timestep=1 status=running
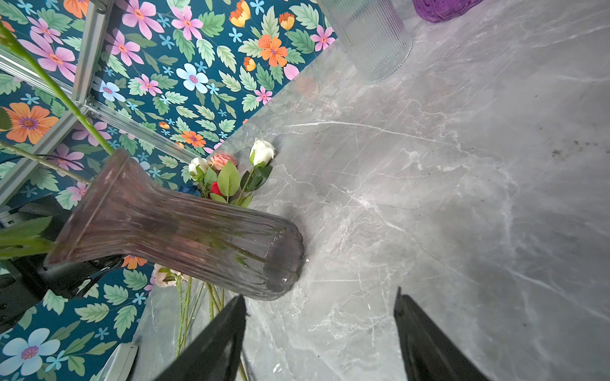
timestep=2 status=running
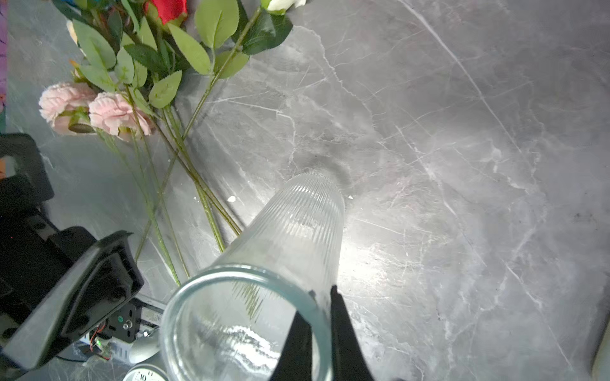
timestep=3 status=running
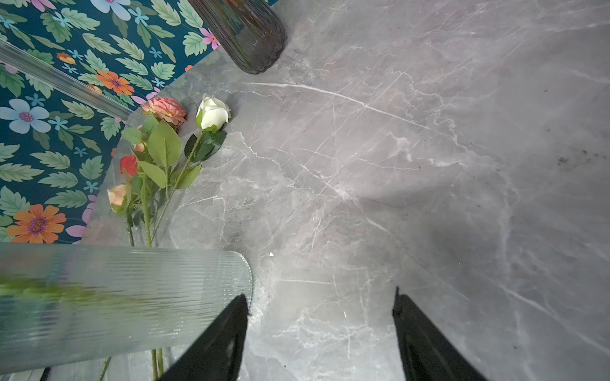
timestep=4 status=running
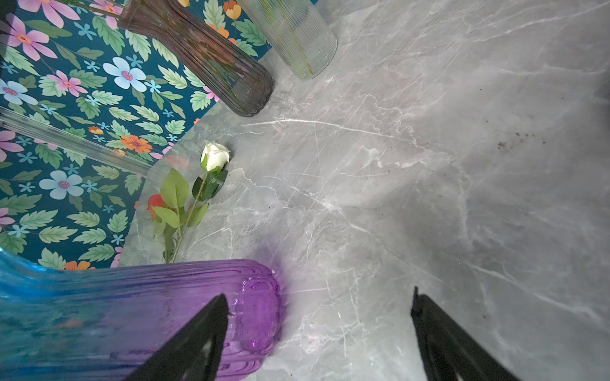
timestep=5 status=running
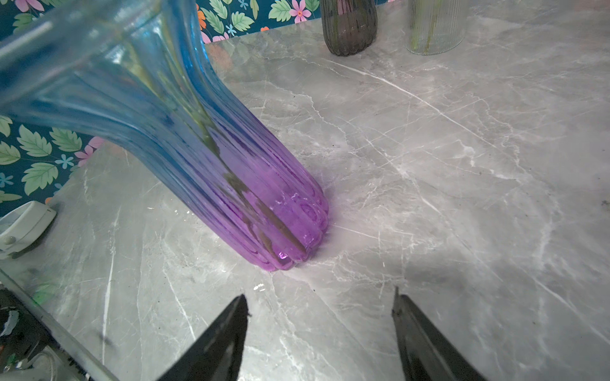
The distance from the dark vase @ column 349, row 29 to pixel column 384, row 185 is 11 inches.
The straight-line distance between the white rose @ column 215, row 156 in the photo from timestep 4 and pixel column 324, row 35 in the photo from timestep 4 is 11 inches.
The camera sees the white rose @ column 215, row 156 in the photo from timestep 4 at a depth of 16 inches.
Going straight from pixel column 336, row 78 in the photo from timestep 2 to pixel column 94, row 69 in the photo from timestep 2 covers 13 inches.
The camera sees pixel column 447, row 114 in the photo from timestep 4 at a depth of 8 inches.
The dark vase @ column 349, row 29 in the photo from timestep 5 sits 15 inches from the camera.
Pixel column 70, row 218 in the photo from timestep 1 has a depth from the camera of 6 inches.
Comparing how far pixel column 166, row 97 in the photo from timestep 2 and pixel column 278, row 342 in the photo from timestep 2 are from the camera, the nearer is pixel column 278, row 342 in the photo from timestep 2.
